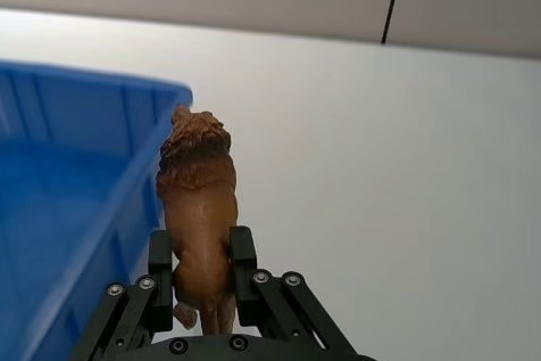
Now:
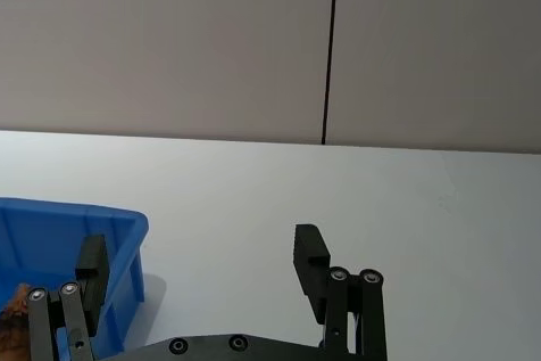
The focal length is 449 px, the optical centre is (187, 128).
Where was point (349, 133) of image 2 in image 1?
[416, 34]
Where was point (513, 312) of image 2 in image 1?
out of view
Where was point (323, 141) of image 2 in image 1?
[383, 40]
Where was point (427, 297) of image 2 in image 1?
[496, 204]
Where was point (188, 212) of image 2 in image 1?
[230, 101]
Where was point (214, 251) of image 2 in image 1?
[258, 140]
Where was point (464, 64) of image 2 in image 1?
out of view
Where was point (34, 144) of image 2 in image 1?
[67, 25]
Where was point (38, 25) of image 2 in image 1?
out of view
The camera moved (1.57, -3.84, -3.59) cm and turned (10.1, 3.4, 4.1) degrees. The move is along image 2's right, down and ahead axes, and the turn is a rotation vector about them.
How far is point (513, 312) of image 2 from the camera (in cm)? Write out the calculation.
Same point in image 1: out of view, so can't triangulate
Depth ≈ 32.7 cm
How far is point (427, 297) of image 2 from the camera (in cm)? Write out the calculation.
Same point in image 1: (496, 204)
Lens distortion: small
Corrected for the turn = (496, 204) rotated by (-10.1, -3.4, -4.1) degrees = (477, 262)
Parallax in x = 477 - 427 = 50 px
Pixels from centre = 477 - 187 = 290 px
Depth = (focal length × move right - pixels from centre × move ahead) / parallax = (449 × 1.57 - 290 × (-3.59)) / 50 = (704.93 - (-1041.1)) / 50 = 1746.03 / 50 = 34.9 cm
